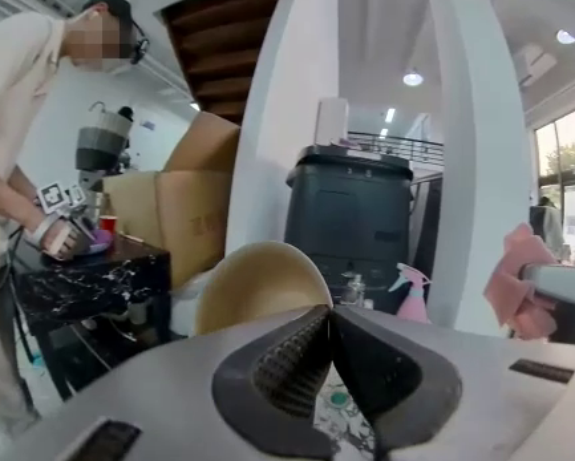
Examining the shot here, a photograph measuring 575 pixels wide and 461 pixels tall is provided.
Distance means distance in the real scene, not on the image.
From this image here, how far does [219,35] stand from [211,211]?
1.816 metres

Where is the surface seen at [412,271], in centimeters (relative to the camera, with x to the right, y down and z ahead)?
(27.9, 10.1, 40.0)

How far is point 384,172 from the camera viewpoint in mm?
712

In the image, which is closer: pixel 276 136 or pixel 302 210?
pixel 302 210

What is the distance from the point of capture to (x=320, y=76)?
157.8 cm

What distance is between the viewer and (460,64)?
0.392 metres

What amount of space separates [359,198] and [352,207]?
1.79 inches

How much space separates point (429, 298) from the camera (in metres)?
0.634

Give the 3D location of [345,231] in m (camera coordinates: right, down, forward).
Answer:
(0.222, 0.007, 0.746)

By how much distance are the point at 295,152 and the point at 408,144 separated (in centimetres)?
558.7

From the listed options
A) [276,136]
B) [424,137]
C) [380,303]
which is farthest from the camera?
[424,137]

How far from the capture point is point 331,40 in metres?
1.733

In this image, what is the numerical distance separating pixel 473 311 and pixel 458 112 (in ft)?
2.138

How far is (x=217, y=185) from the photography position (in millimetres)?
933

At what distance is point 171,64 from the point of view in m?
2.000

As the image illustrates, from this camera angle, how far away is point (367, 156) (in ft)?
2.158

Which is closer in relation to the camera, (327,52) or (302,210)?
(302,210)

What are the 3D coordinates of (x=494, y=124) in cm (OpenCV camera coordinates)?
(58.9, -30.3, 34.2)

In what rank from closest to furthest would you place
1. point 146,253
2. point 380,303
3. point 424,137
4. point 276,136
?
point 146,253 < point 380,303 < point 276,136 < point 424,137

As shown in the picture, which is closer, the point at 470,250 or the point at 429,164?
the point at 470,250

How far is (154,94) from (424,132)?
654.3 cm

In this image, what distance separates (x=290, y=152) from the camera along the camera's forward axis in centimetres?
116.3

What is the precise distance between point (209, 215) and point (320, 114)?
144.6 cm
